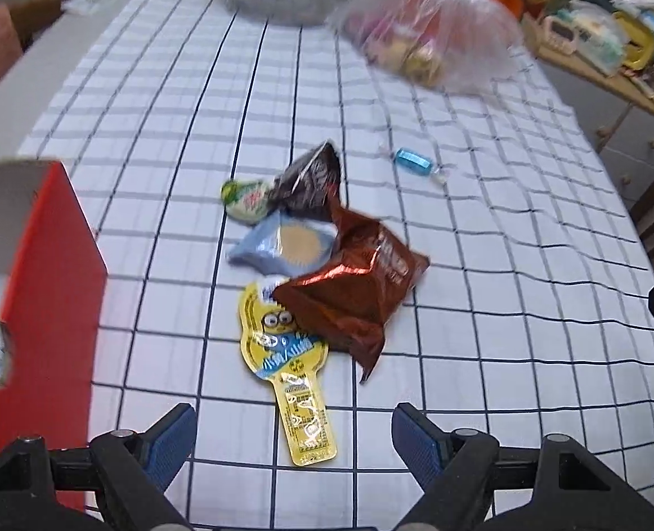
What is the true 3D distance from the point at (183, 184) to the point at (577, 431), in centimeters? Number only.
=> 36.6
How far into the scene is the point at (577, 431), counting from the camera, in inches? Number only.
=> 10.4
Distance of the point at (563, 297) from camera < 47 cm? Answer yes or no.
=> yes
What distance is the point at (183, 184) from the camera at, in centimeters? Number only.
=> 32.1
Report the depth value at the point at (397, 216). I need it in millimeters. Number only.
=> 342
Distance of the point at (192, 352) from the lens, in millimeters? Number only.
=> 247
